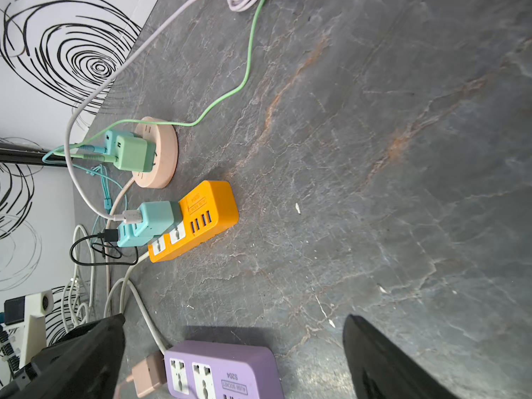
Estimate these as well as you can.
Is the claw right of the orange power strip located at (208, 206)? True or false?
true
Moving the orange power strip located at (208, 206) toward the purple power strip located at (222, 374): up or down, as seen in the picture?
down
